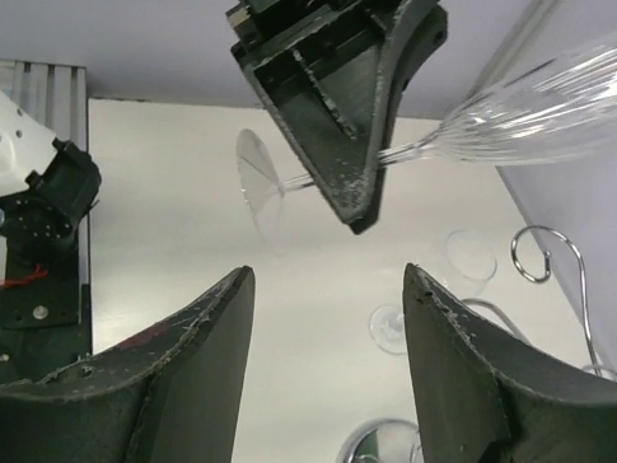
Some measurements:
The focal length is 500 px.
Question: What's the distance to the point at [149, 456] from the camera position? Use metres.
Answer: The point at [149, 456] sits about 0.067 metres away.

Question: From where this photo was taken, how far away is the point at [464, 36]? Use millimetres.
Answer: Around 876 millimetres.

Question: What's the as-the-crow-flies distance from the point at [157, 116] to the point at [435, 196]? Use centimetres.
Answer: About 46.7 centimetres, straight-line.

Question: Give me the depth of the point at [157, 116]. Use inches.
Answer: Close to 29.6 inches.

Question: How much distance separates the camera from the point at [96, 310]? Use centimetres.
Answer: Roughly 56.5 centimetres.

